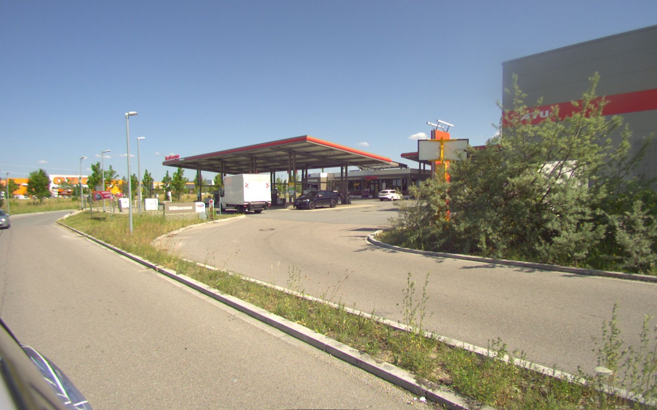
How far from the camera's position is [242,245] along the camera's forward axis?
39.2 feet

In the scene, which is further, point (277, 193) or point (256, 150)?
point (277, 193)

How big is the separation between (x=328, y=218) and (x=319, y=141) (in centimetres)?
969

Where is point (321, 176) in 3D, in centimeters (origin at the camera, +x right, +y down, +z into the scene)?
(-34, -473, 6139)

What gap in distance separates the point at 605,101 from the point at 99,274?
37.3 ft

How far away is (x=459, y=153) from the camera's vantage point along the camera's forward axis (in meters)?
8.62

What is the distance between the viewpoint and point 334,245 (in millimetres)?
10960

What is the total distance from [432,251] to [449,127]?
5.90m

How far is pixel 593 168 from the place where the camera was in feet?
23.8

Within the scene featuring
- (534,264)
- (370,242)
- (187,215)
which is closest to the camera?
(534,264)

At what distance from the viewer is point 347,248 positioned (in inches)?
396

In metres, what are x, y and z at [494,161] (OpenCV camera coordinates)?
(4.34, -1.04, 8.65)

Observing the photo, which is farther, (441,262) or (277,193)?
(277,193)

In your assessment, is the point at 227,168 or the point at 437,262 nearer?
the point at 437,262

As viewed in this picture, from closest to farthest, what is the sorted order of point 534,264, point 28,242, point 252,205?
point 534,264 < point 28,242 < point 252,205

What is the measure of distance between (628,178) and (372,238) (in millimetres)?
6528

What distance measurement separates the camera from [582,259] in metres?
6.28

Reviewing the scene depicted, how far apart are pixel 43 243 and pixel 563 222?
749 inches

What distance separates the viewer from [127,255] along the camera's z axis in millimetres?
10230

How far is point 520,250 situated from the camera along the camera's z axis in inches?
298

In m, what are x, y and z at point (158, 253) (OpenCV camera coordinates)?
(-4.98, 1.45, 10.35)

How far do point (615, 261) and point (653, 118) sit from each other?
16091 mm

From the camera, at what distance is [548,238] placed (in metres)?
7.13
